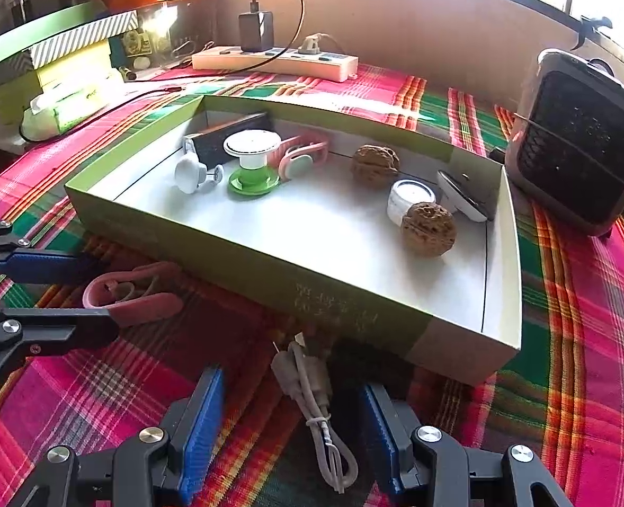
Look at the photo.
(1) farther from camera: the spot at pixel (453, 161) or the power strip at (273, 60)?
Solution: The power strip at (273, 60) is the farther one.
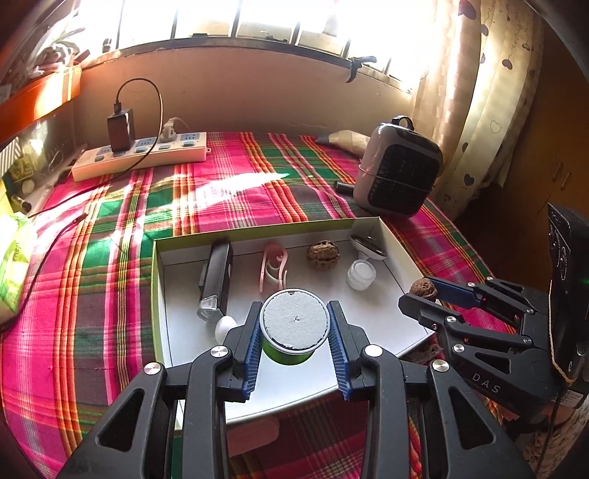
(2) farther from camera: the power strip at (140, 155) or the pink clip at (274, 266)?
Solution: The power strip is the farther one.
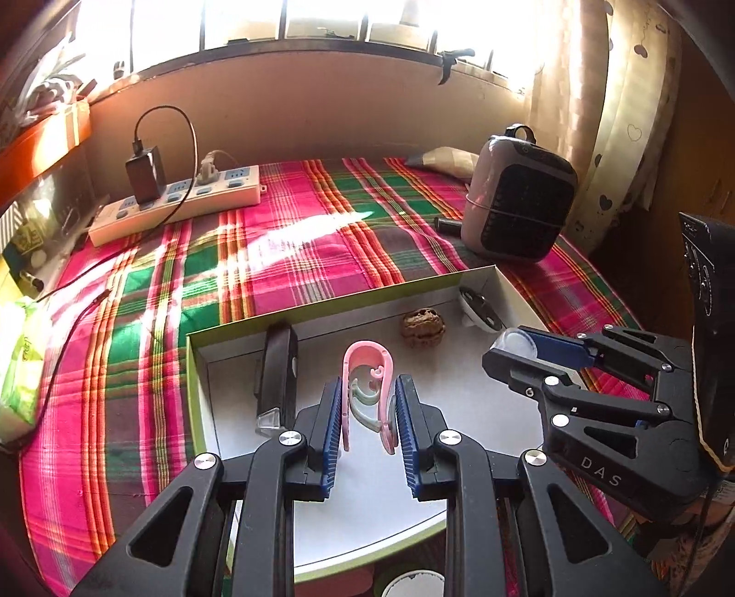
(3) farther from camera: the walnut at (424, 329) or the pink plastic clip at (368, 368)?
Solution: The walnut is the farther one.
